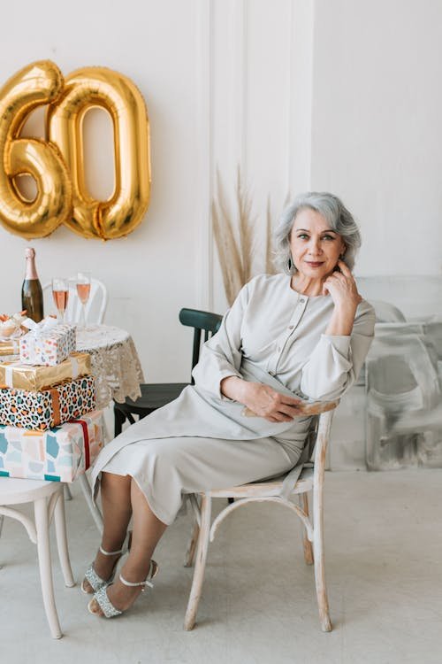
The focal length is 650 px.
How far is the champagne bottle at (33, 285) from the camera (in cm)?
239.5
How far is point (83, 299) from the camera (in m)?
2.404
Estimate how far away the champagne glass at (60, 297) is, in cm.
233.2
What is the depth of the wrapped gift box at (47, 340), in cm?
186.4
